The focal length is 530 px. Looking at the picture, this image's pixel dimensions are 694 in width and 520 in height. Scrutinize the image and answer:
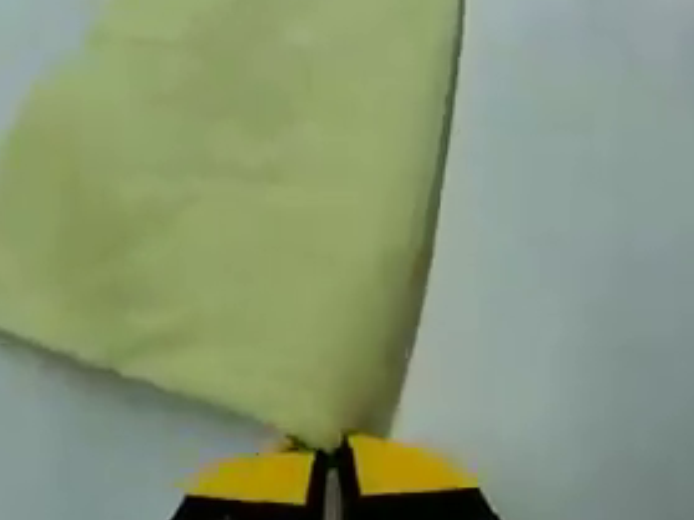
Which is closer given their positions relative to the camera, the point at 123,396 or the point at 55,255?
the point at 123,396

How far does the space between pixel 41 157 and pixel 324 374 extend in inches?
6.60

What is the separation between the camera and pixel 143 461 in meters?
0.141

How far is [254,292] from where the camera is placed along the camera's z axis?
0.157 meters

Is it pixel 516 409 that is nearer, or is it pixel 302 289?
pixel 516 409

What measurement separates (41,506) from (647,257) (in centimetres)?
20.6

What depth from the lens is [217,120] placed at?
0.201m

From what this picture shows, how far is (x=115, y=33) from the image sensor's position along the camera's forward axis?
10.00 inches

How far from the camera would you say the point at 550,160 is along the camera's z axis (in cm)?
16.8

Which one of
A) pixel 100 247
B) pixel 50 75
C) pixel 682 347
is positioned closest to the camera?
pixel 682 347

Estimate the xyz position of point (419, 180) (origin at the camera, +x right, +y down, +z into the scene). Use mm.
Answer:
(24, -26, 171)

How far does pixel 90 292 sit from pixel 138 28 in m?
0.162

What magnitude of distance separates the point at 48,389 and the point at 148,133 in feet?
0.360

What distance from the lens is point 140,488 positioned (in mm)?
137

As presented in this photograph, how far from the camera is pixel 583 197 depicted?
15.9 centimetres

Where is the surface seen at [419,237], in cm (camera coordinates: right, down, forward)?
(2.2, -0.7, 16.1)

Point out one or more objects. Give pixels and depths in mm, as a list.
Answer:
- pale yellow garment [249,160]: 188 mm
- white table [647,260]: 144 mm

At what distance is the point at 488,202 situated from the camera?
16.5 cm
